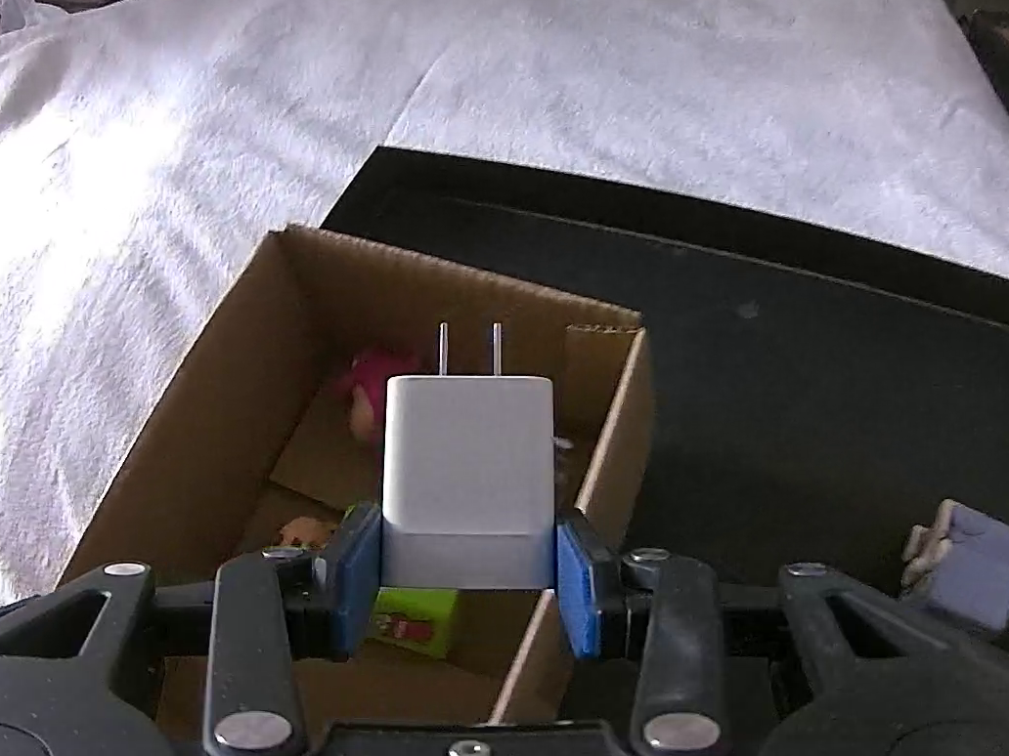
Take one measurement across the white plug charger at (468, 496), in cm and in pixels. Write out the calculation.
True size ≈ 3.9 cm
Edge pixels: (468, 375), (468, 587)
Size in pixels = 587 − 375 = 212 px
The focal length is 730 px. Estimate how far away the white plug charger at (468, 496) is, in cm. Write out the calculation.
Distance = focal length × true size ÷ size in pixels = 730 × 3.9 ÷ 212 = 13.4 cm
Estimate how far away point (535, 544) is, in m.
0.119
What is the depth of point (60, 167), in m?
0.494
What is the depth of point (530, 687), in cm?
17.6
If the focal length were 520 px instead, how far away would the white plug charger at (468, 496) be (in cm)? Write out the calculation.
Distance = focal length × true size ÷ size in pixels = 520 × 3.9 ÷ 212 = 9.6 cm
